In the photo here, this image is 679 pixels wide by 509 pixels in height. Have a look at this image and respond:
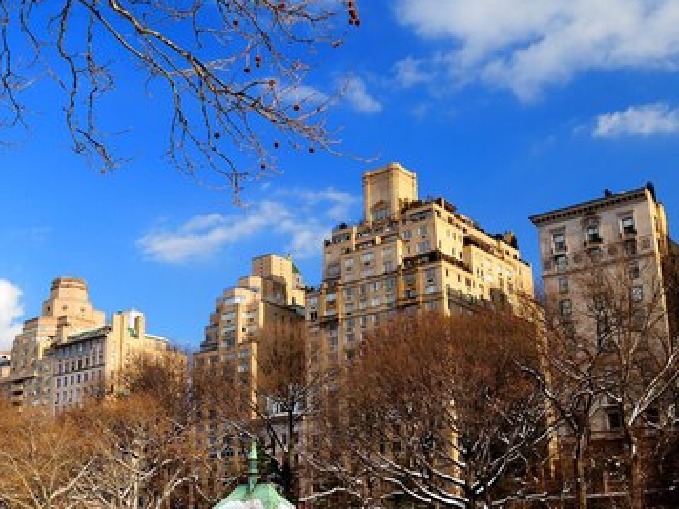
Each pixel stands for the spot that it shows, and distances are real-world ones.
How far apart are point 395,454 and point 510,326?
1050cm

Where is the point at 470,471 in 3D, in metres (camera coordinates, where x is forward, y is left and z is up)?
(43.31, -6.24, -10.42)

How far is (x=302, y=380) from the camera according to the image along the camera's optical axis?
241ft

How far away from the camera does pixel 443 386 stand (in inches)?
1832

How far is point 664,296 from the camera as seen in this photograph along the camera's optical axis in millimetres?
80773

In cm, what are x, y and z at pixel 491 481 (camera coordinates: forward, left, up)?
(4347, -727, -1091)

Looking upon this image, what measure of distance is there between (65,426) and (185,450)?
773cm

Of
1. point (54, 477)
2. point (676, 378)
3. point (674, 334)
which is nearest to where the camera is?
point (54, 477)

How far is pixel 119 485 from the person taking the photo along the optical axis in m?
51.3

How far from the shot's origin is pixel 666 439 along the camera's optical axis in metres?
46.7

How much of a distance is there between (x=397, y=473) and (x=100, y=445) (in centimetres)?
1752

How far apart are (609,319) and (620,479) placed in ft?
35.7

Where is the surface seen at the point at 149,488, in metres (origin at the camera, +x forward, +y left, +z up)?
(63.54, 13.53, -16.74)

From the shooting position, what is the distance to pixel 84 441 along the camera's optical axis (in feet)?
181

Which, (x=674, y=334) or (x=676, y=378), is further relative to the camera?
(x=674, y=334)

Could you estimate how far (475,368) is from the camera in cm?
4654

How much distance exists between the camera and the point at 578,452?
49250mm

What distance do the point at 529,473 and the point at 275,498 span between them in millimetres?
16185

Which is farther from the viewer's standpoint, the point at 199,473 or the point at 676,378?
the point at 199,473

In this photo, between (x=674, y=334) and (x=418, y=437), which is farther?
(x=674, y=334)

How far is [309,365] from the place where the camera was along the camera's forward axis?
261 feet

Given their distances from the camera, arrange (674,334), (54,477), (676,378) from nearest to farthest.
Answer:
(54,477), (676,378), (674,334)

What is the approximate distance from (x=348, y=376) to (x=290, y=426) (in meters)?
8.21
